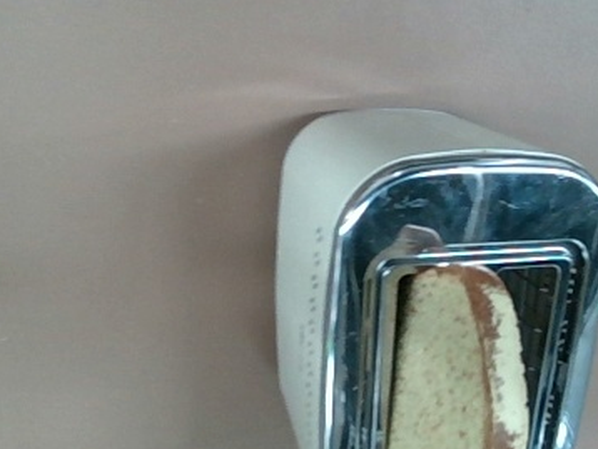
Of the two, pixel (20, 151) and pixel (154, 396), which one is farther back?
pixel (154, 396)
Along the viewing direction, how far away is pixel (309, 172), in mm?
approx. 381 mm
which is nearer, pixel (525, 419) or pixel (259, 14)
pixel (525, 419)
At what distance from the camera does pixel (334, 42) appear, in mm?
approx. 452 mm
